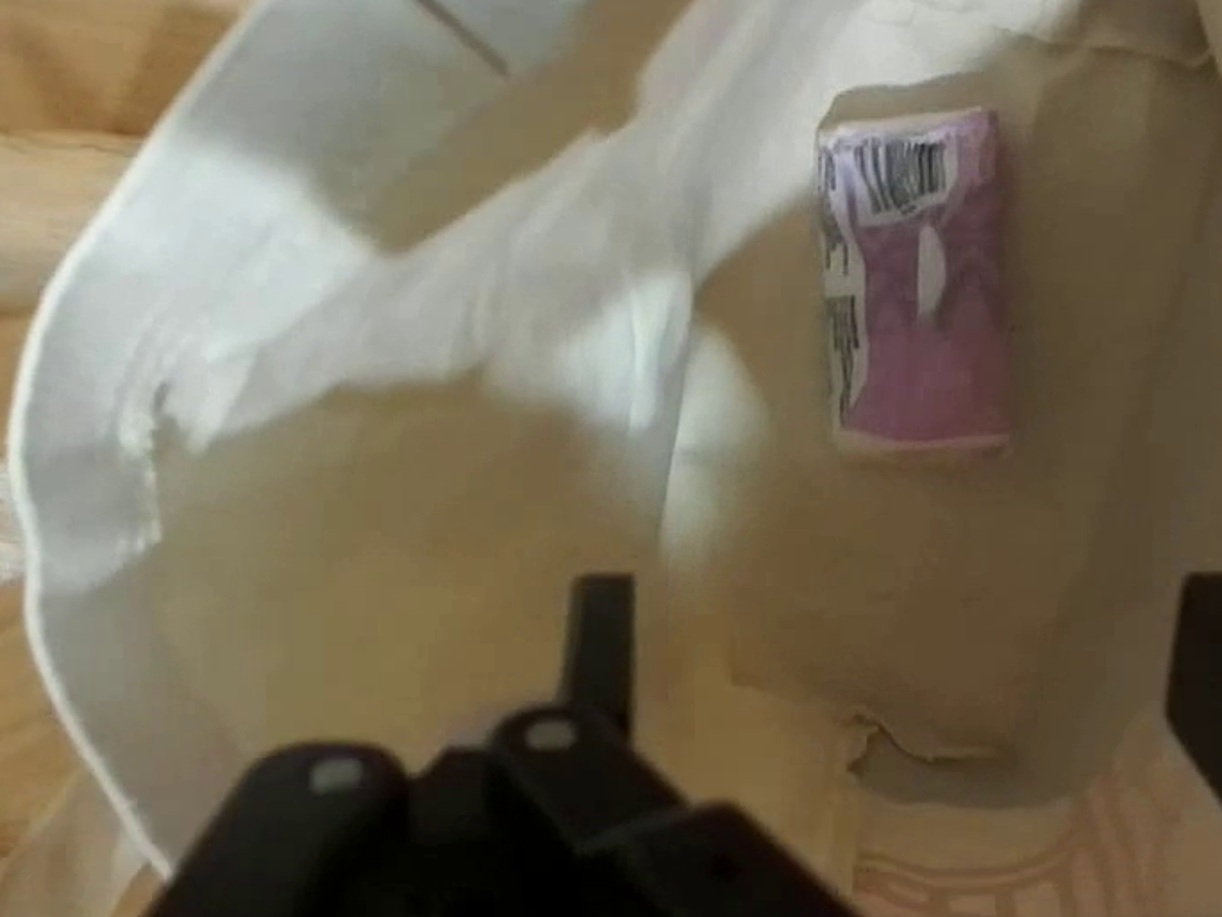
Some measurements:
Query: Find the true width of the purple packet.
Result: Roughly 0.058 m.
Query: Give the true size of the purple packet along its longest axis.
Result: Roughly 0.110 m.
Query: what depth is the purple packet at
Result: Roughly 0.429 m.
